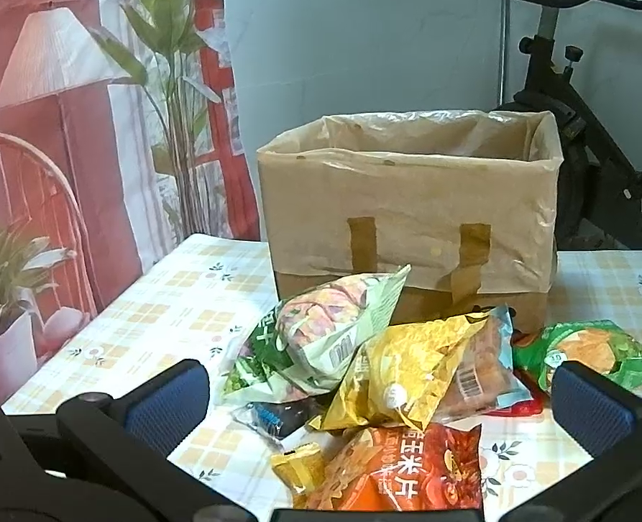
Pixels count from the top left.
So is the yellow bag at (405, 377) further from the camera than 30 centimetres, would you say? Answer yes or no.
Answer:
Yes
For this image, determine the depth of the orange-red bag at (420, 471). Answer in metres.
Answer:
~0.340 metres
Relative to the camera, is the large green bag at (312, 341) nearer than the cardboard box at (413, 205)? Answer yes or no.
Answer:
Yes
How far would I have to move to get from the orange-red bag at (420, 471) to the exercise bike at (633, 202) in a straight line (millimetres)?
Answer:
~1251 millimetres
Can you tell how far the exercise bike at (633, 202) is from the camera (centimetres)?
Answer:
~127.4 centimetres
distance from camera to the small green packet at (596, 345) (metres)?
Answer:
~0.421 metres
